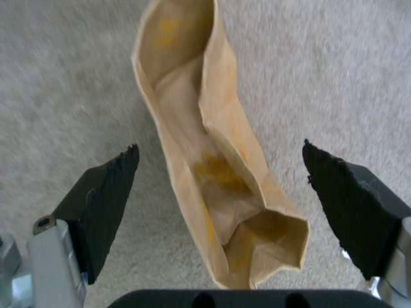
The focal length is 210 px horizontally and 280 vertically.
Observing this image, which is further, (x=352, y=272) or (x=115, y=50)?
(x=352, y=272)

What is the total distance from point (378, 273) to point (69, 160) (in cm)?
20.3

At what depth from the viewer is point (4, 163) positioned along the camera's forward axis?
15.9 cm

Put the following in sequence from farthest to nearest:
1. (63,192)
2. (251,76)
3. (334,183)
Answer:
(251,76) → (63,192) → (334,183)

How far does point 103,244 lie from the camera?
0.286 ft

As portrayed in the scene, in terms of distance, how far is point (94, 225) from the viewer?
0.080 metres

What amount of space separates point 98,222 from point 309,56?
25.7cm

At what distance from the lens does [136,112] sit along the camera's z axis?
187 millimetres

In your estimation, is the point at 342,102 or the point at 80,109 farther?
the point at 342,102

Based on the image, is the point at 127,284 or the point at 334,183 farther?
the point at 127,284

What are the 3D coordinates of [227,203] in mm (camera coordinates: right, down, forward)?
(20, 35, 199)

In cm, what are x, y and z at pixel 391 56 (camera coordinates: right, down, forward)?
(25.8, -10.4, 28.9)

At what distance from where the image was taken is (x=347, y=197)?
9.0cm

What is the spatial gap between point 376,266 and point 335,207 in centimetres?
2.4

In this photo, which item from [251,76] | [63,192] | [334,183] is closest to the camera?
[334,183]

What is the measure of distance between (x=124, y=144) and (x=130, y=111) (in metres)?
0.023

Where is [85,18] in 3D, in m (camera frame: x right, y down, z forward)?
(-0.106, -0.090, 0.180)

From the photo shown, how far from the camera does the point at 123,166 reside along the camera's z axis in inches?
4.16

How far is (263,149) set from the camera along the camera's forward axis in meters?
0.221

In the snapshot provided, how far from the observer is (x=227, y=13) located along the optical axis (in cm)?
21.9

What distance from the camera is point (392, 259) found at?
7.3 centimetres

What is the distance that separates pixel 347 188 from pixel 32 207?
0.213 meters

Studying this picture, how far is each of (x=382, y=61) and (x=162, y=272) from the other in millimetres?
346
